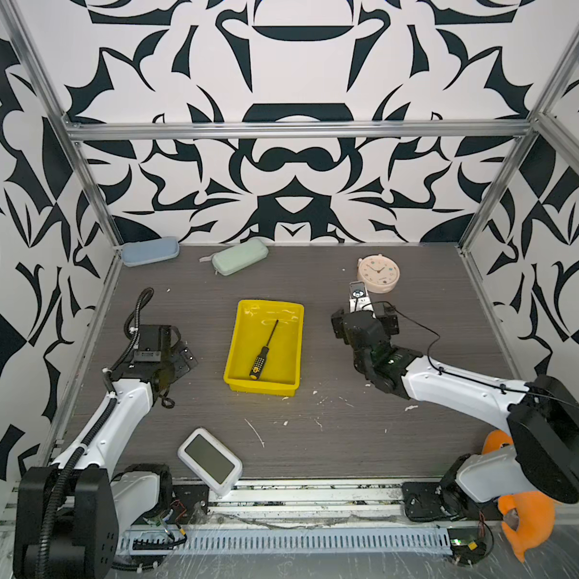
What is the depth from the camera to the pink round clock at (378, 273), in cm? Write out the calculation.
Opposite edges: (356, 273), (401, 273)
Actual span ≈ 14.0 cm
Span in pixels = 401 - 356 = 45 px
Focal length ≈ 370 px
Distance = focal length * actual span / span in pixels = 370 * 14.0 / 45 = 115.1 cm
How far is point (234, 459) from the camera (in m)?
0.771
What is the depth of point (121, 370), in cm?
62.1
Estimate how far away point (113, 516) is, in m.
0.448
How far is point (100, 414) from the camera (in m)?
0.514
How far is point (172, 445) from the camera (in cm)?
79.7
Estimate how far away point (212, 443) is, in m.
0.789
